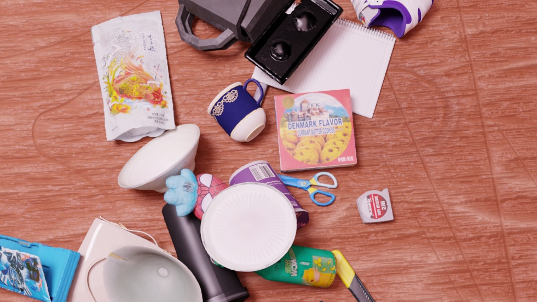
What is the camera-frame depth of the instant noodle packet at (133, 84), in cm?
98.6
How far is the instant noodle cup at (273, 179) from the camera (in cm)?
91.0
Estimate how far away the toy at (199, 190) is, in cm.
86.5
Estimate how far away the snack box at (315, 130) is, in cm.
94.9
